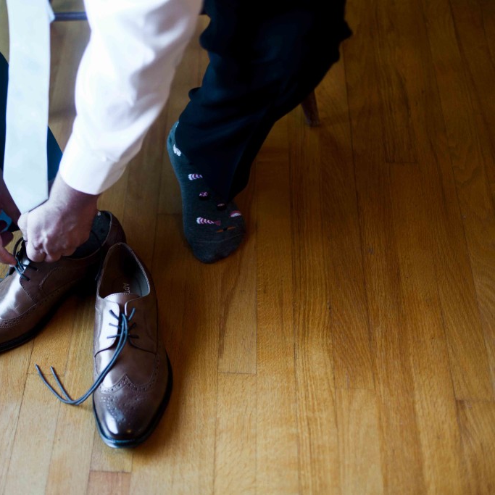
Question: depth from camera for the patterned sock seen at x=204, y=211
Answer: 1.4 m

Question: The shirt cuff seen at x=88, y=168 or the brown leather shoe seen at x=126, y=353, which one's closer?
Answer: the shirt cuff

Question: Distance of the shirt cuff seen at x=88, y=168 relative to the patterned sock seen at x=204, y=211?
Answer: 0.3 m

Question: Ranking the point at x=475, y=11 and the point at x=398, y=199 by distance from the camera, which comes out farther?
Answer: the point at x=475, y=11

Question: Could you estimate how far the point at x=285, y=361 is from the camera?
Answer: 1.3 m

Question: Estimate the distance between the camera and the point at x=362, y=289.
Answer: 1.3 m

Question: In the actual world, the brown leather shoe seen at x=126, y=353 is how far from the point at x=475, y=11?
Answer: 1.0 m

